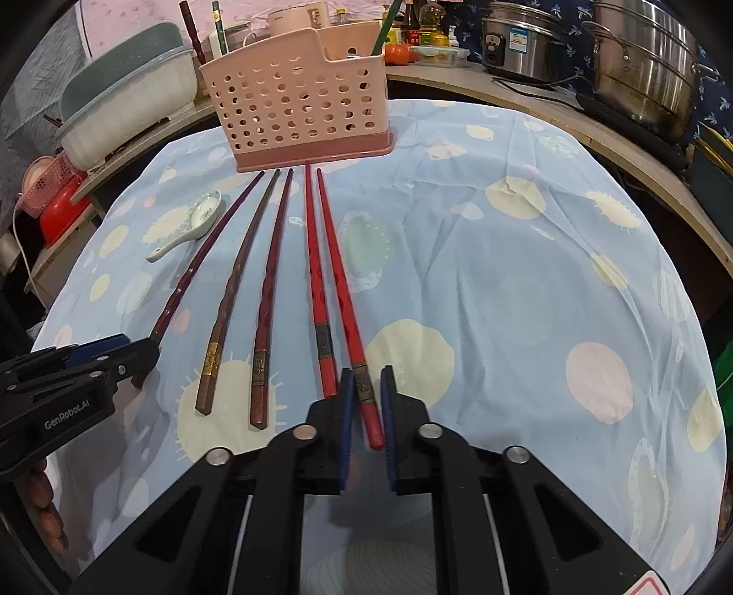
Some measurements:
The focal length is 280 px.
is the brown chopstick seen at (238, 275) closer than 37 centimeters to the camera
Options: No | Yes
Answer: Yes
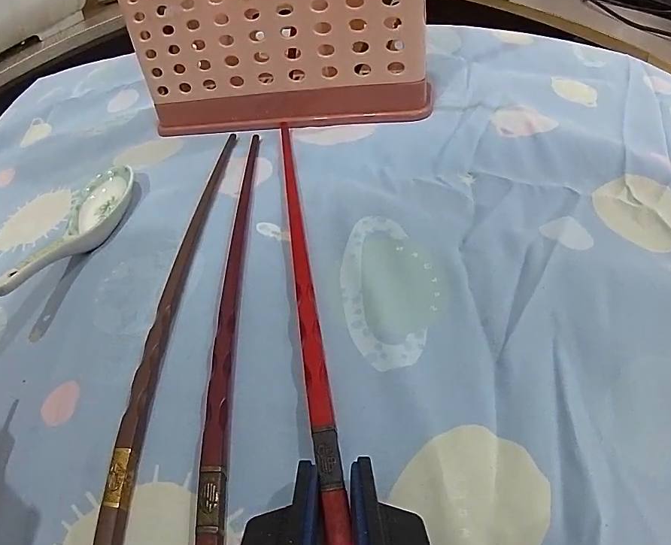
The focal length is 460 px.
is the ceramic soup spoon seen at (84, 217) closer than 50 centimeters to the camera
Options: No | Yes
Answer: Yes
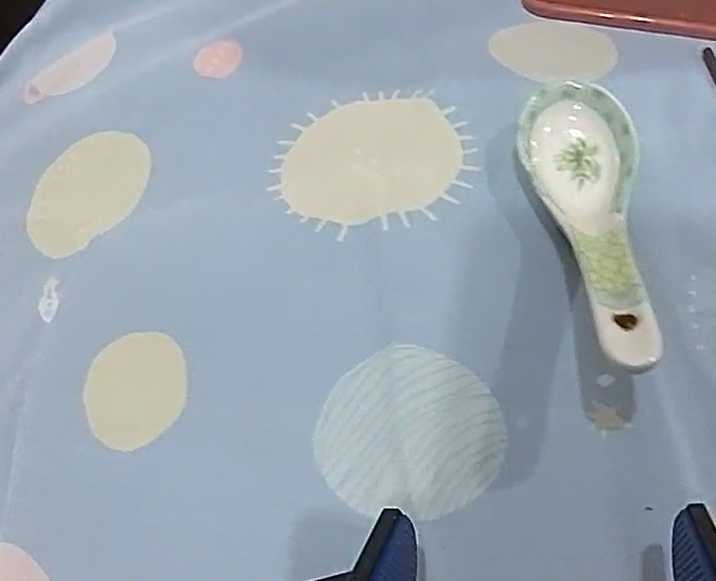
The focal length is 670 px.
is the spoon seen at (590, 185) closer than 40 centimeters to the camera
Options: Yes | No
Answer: Yes
